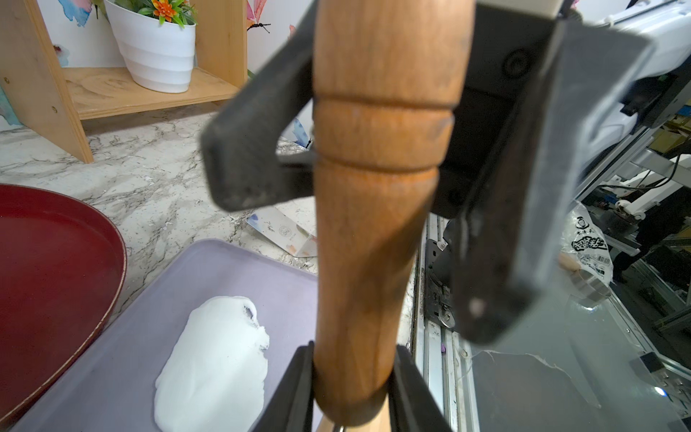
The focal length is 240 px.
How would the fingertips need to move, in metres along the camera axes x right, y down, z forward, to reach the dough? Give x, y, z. (-0.141, 0.102, 0.149)
